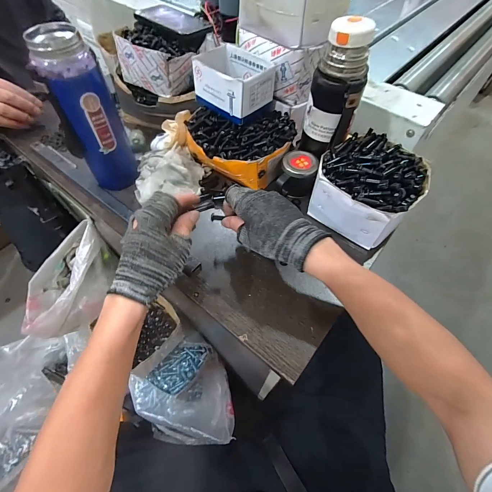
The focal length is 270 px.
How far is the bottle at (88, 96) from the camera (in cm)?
41.5
